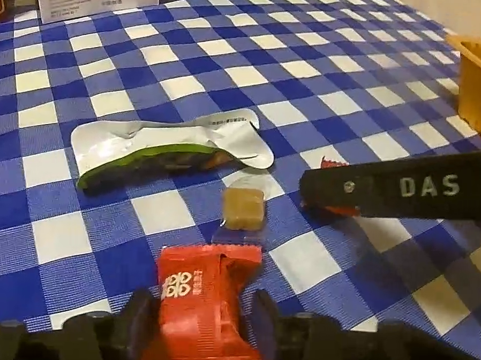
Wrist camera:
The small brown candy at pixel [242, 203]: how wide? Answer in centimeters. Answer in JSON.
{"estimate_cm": 2.1}
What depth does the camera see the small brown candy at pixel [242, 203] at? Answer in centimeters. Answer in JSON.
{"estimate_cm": 20.3}
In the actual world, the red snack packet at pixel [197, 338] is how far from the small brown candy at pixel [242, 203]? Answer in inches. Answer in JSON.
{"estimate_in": 3.4}
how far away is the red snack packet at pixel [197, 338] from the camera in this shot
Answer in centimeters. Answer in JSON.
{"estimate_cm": 13.2}
